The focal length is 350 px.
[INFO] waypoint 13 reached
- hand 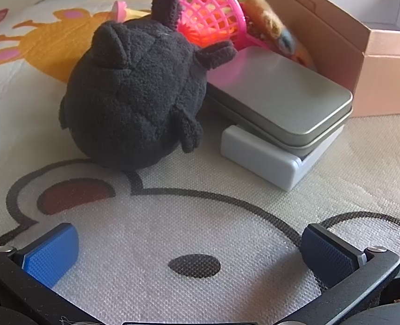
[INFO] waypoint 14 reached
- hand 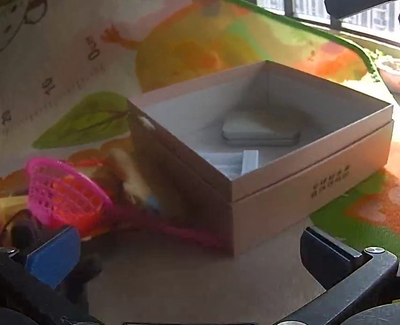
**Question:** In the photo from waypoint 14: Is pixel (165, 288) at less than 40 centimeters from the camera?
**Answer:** Yes

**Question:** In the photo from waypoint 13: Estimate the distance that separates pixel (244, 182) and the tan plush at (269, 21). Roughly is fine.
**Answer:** 12 centimeters

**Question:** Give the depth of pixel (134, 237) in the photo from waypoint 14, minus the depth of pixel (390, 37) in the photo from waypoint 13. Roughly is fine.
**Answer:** 8 centimeters

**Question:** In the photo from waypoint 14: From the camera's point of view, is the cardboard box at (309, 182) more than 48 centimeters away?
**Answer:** No

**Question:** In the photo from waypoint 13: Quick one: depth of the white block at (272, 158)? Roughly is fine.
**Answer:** 18 centimeters

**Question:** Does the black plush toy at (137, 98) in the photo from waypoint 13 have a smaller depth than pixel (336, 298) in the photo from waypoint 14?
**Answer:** No

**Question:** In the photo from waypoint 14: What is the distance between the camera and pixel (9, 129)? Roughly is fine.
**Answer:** 53 centimeters

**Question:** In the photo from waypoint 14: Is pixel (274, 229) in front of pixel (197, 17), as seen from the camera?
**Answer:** Yes

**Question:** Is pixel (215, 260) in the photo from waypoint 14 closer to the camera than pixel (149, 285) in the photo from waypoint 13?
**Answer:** No

